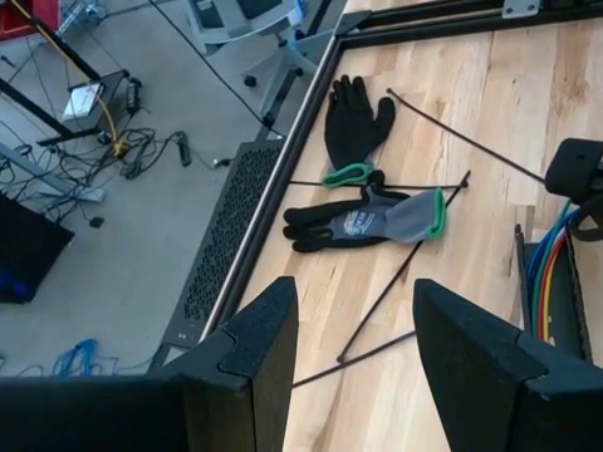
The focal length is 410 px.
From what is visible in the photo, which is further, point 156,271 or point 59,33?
point 59,33

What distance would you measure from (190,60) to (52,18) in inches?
65.58

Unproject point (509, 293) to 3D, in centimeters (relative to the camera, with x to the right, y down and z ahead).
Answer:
(23.1, 7.5, 43.7)

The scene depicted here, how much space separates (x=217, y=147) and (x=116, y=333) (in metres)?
1.063

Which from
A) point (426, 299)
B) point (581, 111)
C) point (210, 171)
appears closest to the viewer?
point (426, 299)

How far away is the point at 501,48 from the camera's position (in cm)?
61.1

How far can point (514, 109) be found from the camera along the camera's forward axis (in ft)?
1.798

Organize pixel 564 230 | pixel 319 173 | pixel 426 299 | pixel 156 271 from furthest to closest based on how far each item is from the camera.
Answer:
pixel 156 271
pixel 319 173
pixel 564 230
pixel 426 299

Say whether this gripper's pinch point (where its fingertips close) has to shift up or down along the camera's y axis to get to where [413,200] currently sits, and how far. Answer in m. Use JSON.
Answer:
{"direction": "up", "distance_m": 0.054}

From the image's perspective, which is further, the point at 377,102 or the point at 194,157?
the point at 194,157

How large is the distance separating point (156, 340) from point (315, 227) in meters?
1.427

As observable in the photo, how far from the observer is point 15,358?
2114 millimetres

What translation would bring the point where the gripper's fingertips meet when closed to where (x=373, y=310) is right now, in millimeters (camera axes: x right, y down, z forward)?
(73, 84, 388)

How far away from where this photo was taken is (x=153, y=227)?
84.81 inches

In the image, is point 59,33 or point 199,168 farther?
point 59,33

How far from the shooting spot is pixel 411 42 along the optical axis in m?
0.709

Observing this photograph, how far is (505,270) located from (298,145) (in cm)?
38.5

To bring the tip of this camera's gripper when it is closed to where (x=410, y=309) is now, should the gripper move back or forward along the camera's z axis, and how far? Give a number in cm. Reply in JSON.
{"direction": "forward", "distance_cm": 36.9}

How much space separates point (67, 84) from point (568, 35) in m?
3.597

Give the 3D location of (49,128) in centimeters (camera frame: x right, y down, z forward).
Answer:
(-181.0, -70.1, 301.6)

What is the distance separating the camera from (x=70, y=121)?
9.488 feet

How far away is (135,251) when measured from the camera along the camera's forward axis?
212.2 centimetres

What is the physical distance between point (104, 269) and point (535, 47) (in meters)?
2.142

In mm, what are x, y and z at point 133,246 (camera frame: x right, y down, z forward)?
(-865, 108, 2150)

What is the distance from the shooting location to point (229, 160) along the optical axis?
213.6cm

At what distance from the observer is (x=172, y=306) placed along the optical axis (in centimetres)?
182.4

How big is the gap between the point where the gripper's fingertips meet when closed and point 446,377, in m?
0.031
